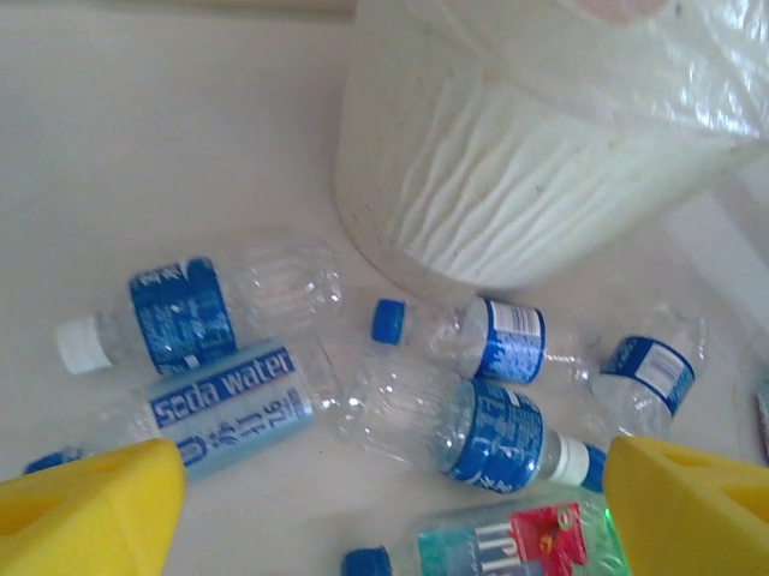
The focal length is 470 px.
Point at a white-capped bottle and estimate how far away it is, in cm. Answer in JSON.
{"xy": [471, 431], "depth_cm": 27.0}
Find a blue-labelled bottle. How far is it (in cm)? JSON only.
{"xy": [194, 311], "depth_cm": 26.2}
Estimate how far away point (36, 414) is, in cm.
27.5
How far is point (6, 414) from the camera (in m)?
0.271
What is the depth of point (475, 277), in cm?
31.7
